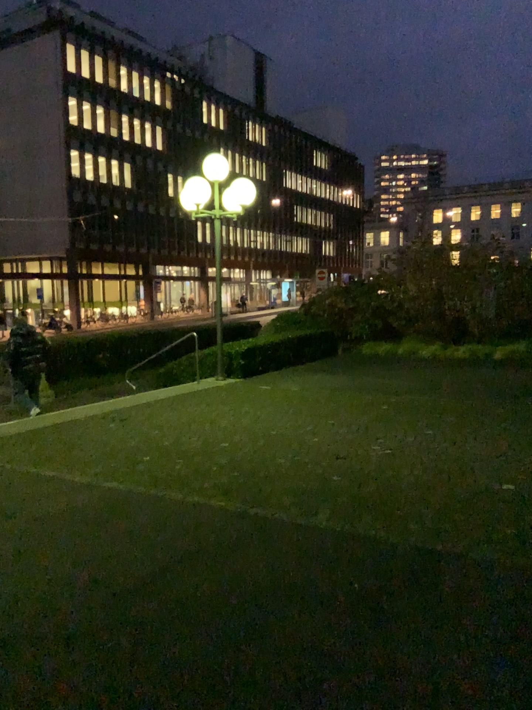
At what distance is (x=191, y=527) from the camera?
412cm

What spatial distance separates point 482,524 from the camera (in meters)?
4.03

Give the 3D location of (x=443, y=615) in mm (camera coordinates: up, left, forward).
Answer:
(-1321, -879, 2912)

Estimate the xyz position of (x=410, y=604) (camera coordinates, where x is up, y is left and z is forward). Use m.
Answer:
(-1.32, -0.74, 3.03)

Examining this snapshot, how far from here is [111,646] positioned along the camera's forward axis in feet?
9.02

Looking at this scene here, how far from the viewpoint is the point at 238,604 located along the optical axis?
3082 millimetres

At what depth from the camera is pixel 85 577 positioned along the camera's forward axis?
11.3ft

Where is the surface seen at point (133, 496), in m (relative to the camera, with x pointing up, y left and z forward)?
(-1.20, 1.06, 4.77)

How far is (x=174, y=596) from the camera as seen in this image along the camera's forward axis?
3186 mm

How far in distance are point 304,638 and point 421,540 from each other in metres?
1.31

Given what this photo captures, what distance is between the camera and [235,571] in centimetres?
345

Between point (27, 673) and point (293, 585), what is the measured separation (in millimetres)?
1387

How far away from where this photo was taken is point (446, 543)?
12.3 feet

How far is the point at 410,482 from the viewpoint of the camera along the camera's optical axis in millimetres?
4859
